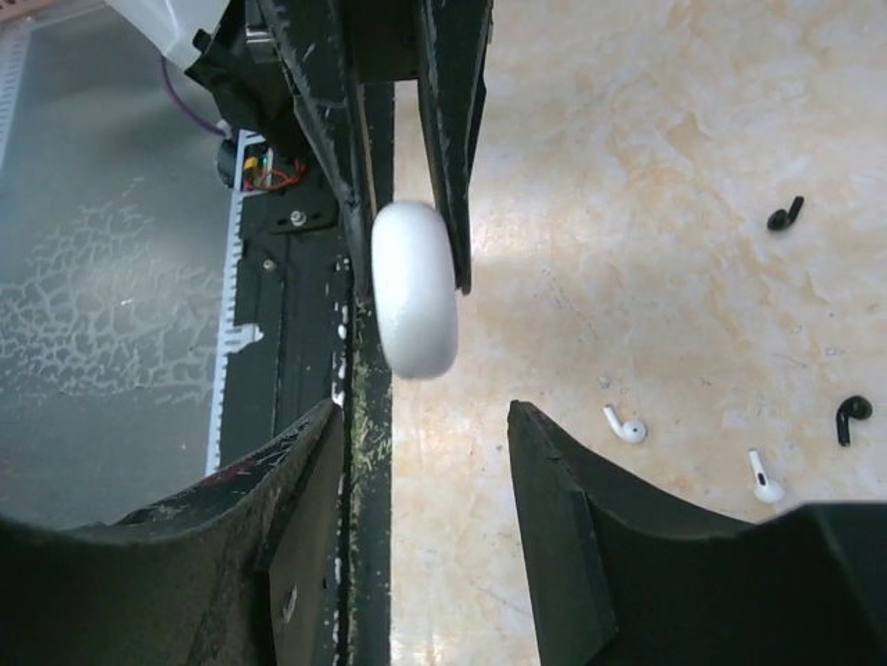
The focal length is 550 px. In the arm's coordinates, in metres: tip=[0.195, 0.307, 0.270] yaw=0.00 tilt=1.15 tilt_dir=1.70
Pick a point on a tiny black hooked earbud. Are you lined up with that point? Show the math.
Tiny black hooked earbud: pixel (854, 408)
Going straight down, the gripper lands at: (530, 455)
Offset right in the picture ≈ 0.203 m
Offset up in the picture ≈ 0.025 m
Picture right, in the arm's axes = (cos(yaw), sin(yaw)) = (cos(0.00), sin(0.00)) = (1.000, 0.000)
Picture up, in the arm's axes = (-sin(yaw), cos(yaw)) = (0.000, 1.000)
Move = offset right × picture right + offset up × picture up = 0.203 × (1.000, 0.000) + 0.025 × (0.000, 1.000) = (0.203, 0.025) m
Target = tip + move = (0.195, 0.307) + (0.203, 0.025) = (0.398, 0.332) m
Length of the move = √(0.203² + 0.025²) = 0.205 m
Lined up (within 0.02 m)? 0.205 ≥ 0.02, so no
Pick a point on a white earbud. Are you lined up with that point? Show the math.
White earbud: pixel (632, 430)
Going straight down, the gripper lands at: (530, 455)
Offset right in the picture ≈ 0.070 m
Offset up in the picture ≈ 0.015 m
Picture right, in the arm's axes = (cos(yaw), sin(yaw)) = (cos(0.00), sin(0.00)) = (1.000, 0.000)
Picture up, in the arm's axes = (-sin(yaw), cos(yaw)) = (0.000, 1.000)
Move = offset right × picture right + offset up × picture up = 0.070 × (1.000, 0.000) + 0.015 × (0.000, 1.000) = (0.070, 0.015) m
Target = tip + move = (0.195, 0.307) + (0.070, 0.015) = (0.265, 0.322) m
Length of the move = √(0.070² + 0.015²) = 0.072 m
Lined up (within 0.02 m)? 0.072 ≥ 0.02, so no
